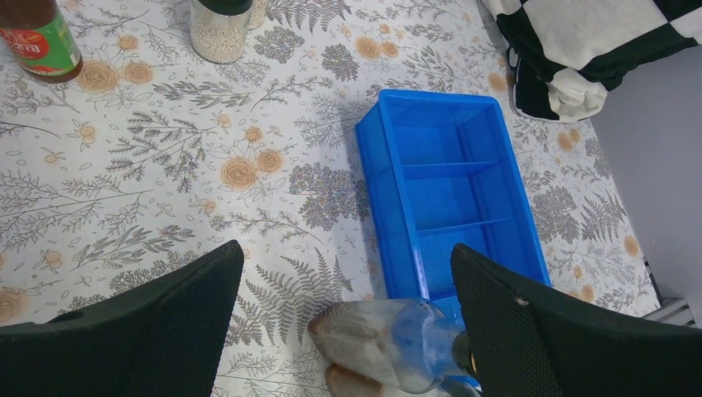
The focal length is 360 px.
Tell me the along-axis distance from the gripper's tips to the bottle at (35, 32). 22.4 centimeters along the approach axis.
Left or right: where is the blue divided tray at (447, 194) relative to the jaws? Right, no doubt.
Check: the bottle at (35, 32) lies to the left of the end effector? yes
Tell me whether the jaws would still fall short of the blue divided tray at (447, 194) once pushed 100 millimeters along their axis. yes
